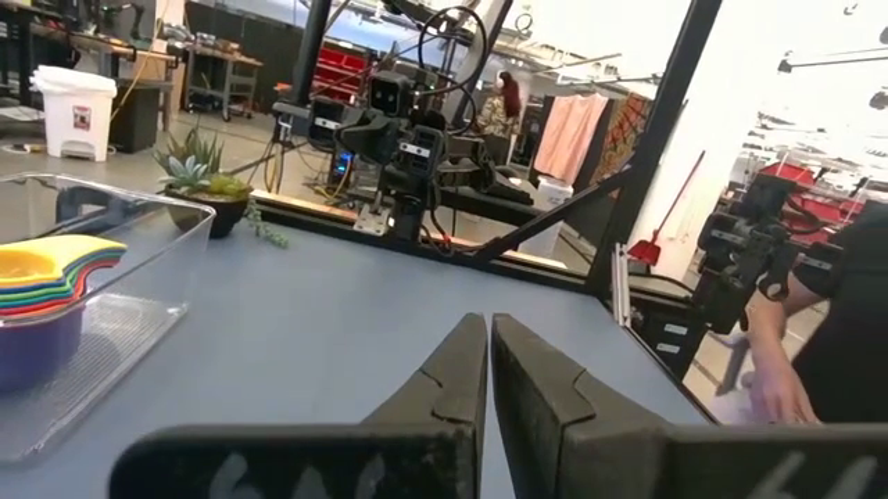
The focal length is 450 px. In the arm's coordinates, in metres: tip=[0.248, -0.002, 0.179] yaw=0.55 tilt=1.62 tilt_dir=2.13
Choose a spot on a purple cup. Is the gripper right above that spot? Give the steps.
Purple cup: at (38, 347)
Spot straight below the gripper: below the image
Offset right in the image: about -0.208 m
Offset up in the image: about 0.118 m
Image right, in the arm's axes = (cos(yaw), sin(yaw)) = (cos(0.55), sin(0.55)) = (0.853, 0.523)
Image up, in the arm's axes = (-sin(yaw), cos(yaw)) = (-0.523, 0.853)
Move = offset right * image right + offset up * image up = -0.208 * (0.853, 0.523) + 0.118 * (-0.523, 0.853) = (-0.239, -0.008) m
Goal = tip + move = (0.248, -0.002) + (-0.239, -0.008) = (0.009, -0.010) m
Distance to move = sqrt((-0.239)^2 + (-0.008)^2) = 0.239 m
Lined up (within 0.02 m)? 0.239 >= 0.02, so no
